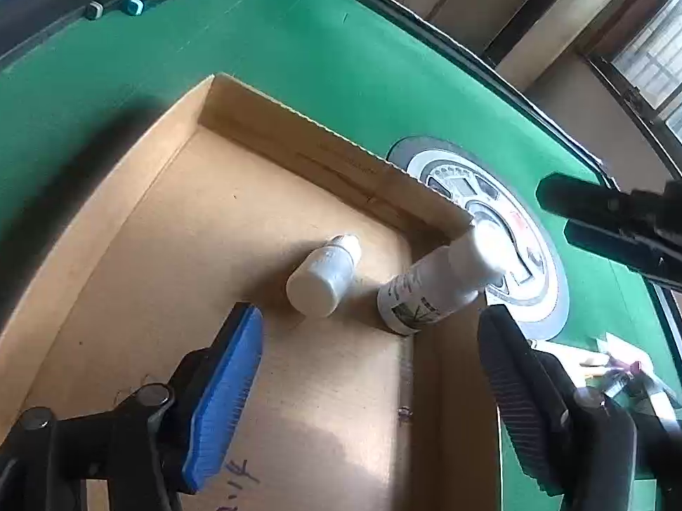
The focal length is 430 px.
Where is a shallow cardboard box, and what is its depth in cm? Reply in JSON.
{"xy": [249, 125], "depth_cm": 25.9}
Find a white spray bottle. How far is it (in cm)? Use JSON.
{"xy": [433, 282], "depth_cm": 20.8}
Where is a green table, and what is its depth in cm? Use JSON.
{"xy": [26, 107], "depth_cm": 18.2}
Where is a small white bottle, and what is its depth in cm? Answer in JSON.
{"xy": [322, 276], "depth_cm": 19.4}
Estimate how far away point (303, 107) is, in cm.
34.1
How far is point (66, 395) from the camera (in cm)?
11.8
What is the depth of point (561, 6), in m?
1.83
